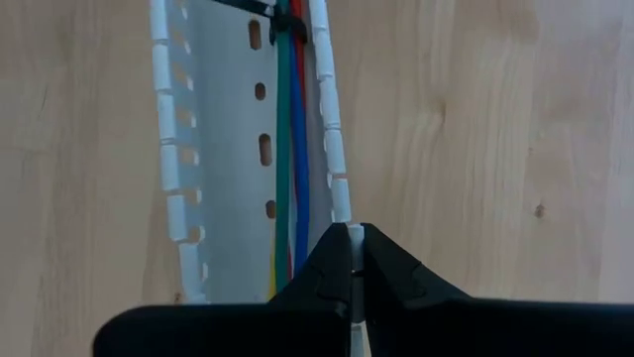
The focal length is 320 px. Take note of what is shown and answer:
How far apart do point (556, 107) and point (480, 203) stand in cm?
6.7

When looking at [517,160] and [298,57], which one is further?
[517,160]

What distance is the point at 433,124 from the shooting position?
0.532 ft

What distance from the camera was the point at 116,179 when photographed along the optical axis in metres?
0.147

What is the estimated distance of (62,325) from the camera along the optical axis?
142 mm

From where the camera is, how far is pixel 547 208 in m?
0.165

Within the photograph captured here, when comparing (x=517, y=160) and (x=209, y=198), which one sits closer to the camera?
(x=209, y=198)

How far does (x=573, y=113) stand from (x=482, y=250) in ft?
0.291

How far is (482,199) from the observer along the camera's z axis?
16.2 cm

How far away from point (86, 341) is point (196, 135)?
105 millimetres

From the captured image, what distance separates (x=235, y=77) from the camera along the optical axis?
14.4 cm

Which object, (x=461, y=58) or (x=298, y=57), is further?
(x=461, y=58)

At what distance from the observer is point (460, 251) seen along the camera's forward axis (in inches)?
6.28

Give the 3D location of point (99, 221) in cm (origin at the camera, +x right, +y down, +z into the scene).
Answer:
(-10.0, 1.9, 14.6)

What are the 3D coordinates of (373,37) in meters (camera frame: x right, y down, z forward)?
(0.029, -0.072, 0.162)

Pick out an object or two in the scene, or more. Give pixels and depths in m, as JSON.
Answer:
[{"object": "rail", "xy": [230, 149], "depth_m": 0.142}]

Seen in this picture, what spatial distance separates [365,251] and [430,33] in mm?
133

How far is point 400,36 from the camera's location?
16.3 cm
